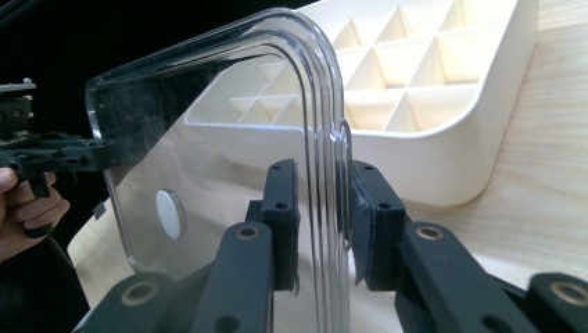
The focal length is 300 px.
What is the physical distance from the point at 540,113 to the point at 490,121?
73mm

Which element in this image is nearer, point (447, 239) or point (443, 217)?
point (447, 239)

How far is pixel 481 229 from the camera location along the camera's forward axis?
0.572ft

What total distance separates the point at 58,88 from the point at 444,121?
53.81 inches

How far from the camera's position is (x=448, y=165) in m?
0.16

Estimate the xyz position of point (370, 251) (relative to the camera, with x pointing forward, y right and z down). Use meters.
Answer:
(0.076, 0.020, 0.022)

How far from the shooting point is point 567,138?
18.2cm

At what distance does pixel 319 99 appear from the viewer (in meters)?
0.09

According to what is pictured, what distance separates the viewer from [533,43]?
0.23 meters

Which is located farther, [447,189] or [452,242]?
[447,189]

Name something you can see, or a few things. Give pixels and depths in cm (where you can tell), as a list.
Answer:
- box [445,158]: 15.4 cm
- lid [210,139]

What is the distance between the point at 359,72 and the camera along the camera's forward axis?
26.8 centimetres

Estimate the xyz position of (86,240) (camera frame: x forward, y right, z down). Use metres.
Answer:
(0.466, -0.322, 0.116)

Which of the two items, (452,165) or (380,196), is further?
(452,165)

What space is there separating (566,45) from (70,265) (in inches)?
24.50

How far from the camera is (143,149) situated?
246 millimetres

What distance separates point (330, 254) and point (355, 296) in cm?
10.9

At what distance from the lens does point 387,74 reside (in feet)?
0.94
